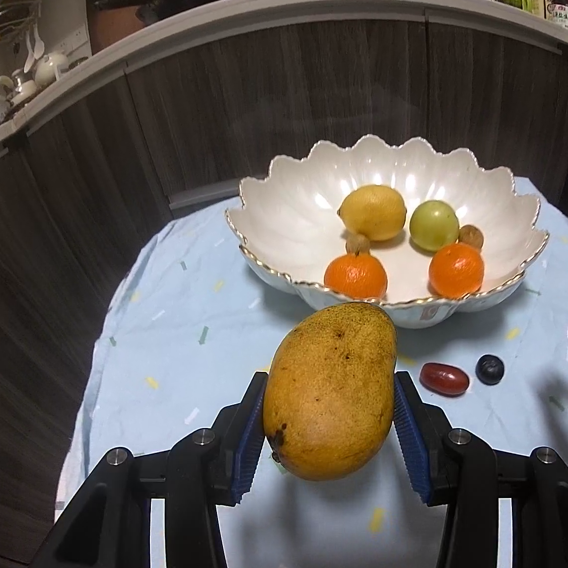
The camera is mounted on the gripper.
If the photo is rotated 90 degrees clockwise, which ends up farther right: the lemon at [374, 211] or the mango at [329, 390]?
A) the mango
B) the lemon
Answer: B
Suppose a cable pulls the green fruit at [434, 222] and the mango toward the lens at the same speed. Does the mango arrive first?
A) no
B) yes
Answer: B
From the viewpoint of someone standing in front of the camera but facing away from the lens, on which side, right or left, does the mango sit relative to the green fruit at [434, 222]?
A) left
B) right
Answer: A
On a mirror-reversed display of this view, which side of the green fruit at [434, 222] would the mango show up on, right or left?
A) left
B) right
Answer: B
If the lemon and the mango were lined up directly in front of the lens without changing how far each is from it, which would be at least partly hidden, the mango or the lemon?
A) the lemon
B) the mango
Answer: A
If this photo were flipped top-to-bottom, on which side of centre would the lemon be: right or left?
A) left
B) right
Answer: B
